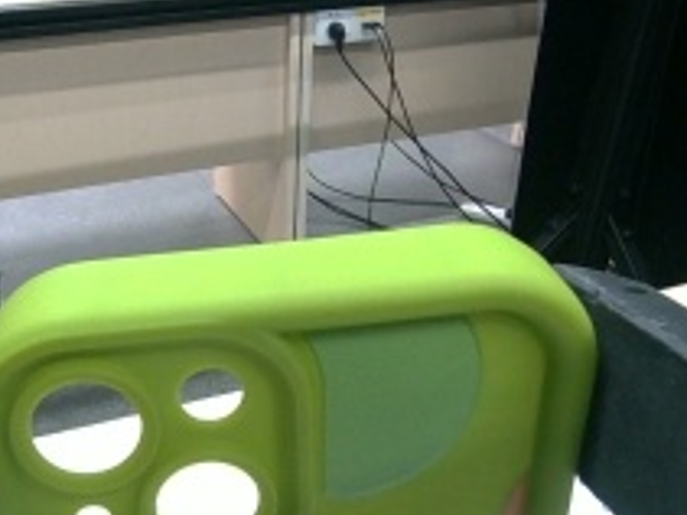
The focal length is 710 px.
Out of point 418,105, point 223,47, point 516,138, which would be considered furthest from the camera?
point 516,138

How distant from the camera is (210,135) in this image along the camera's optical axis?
1.660 metres

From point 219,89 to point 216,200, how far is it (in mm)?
744

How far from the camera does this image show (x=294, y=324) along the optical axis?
81mm

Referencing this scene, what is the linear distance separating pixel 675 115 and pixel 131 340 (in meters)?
1.522

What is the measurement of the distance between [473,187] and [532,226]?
0.762m

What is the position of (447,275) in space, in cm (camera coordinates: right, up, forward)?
(1.2, -0.2, 8.5)

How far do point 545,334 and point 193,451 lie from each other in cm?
4.4

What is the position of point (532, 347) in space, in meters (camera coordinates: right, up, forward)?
(0.022, -0.011, 0.090)

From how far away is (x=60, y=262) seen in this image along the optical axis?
1.919 m

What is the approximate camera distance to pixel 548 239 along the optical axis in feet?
5.256

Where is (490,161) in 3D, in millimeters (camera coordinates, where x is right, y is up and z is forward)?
(486, 330, 2559)

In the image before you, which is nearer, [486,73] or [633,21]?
[633,21]

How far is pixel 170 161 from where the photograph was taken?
1.654 m

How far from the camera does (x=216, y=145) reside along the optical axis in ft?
5.513

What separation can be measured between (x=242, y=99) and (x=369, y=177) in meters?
0.763

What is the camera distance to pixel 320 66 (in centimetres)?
166.8

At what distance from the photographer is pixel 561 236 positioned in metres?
1.606

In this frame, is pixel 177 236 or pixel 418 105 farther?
pixel 177 236

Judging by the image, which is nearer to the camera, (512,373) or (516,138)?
(512,373)

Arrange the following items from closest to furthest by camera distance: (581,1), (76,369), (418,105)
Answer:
(76,369), (581,1), (418,105)

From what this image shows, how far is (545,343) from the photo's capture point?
8.9cm

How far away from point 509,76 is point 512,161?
0.692 meters
